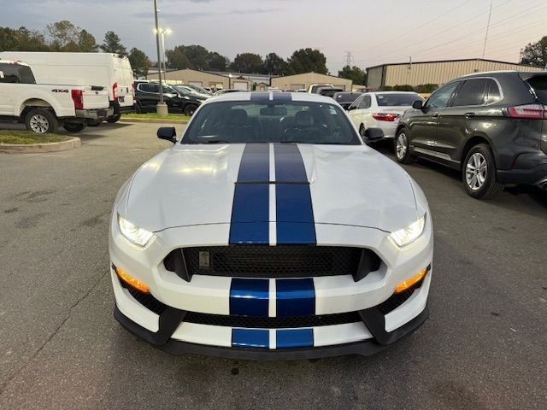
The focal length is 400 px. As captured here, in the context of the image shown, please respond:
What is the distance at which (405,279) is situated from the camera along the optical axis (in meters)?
2.07

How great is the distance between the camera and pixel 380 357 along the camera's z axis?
91.0 inches

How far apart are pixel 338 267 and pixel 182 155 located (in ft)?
5.32

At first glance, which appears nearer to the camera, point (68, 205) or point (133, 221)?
point (133, 221)

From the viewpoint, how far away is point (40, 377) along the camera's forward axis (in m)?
2.11

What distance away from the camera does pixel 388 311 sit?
2.06 m

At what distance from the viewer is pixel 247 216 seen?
6.72 ft

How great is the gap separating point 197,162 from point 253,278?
1.19 meters

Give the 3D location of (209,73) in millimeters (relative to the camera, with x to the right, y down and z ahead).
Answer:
(-12049, -24826, 75625)

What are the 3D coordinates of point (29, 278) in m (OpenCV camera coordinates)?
(-1.94, 0.59, 3.18)

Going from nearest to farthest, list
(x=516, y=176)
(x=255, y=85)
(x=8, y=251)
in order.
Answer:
(x=8, y=251)
(x=516, y=176)
(x=255, y=85)

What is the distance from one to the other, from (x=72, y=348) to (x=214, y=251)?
114 centimetres

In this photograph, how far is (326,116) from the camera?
3854mm

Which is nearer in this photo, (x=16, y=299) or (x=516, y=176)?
(x=16, y=299)

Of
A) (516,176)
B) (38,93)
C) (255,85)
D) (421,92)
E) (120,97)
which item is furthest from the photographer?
(255,85)

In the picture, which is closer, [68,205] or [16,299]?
[16,299]

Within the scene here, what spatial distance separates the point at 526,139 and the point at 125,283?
4854 mm

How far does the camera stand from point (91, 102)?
1112cm

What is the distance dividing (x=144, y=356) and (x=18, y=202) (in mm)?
3991

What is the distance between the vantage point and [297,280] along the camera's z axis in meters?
1.95

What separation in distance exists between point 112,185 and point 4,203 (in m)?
1.44

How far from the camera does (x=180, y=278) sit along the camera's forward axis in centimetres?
195

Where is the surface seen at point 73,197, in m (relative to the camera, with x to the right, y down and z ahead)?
(-2.73, -0.10, 5.46)
